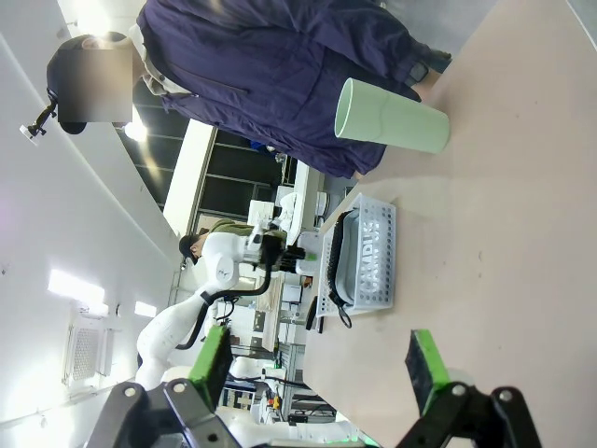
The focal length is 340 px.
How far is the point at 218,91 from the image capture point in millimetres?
645

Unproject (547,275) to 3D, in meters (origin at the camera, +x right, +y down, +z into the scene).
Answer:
(0.233, 0.038, 0.250)

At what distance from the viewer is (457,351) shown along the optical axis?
0.369 m

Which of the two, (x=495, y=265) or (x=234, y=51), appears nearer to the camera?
(x=495, y=265)

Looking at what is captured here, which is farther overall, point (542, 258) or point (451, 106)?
point (451, 106)

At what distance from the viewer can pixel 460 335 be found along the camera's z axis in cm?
37.1

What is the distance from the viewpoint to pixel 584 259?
0.204m

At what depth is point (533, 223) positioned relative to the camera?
27.5cm

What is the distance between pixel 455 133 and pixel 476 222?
14.3 centimetres

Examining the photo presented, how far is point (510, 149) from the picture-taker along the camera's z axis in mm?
311

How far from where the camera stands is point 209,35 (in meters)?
0.558

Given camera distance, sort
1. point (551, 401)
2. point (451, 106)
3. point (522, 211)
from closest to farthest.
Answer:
1. point (551, 401)
2. point (522, 211)
3. point (451, 106)

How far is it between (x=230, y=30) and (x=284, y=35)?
103mm

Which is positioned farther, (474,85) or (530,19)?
(474,85)

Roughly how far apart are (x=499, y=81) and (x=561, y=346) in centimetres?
30.1

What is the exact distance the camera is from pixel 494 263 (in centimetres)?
33.1

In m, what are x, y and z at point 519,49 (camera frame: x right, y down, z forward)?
(0.252, -0.206, 0.279)

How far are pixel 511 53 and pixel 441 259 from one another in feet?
0.952

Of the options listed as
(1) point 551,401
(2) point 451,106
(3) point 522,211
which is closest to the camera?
(1) point 551,401

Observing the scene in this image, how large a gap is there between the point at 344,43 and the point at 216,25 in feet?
0.795

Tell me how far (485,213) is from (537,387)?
8.25 inches

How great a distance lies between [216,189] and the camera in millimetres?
5149

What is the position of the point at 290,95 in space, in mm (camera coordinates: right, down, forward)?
(-5, -272, 630)
